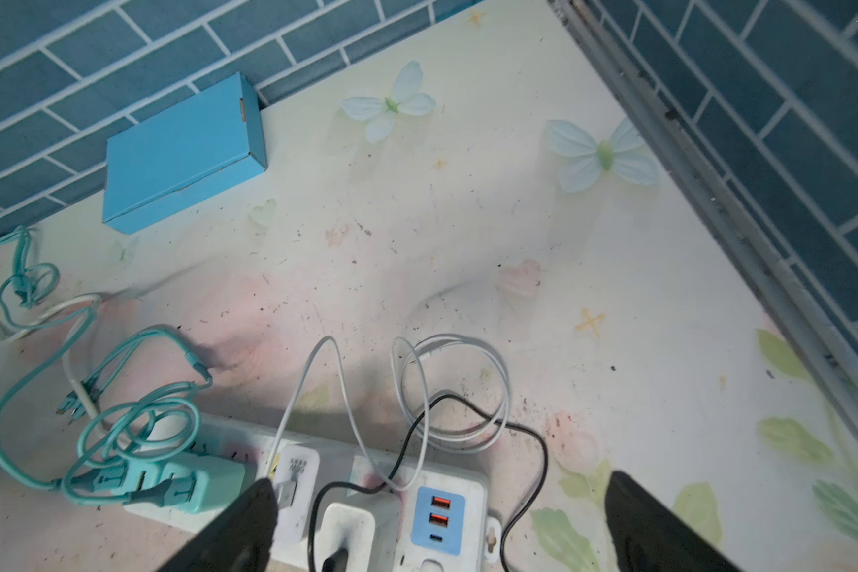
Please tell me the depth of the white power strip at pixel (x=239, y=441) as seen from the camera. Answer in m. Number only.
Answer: 0.265
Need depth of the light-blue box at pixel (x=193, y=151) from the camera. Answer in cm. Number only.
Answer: 39.8
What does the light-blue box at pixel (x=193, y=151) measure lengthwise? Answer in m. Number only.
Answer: 0.210
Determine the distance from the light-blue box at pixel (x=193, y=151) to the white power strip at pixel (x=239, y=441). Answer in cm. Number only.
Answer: 33.0
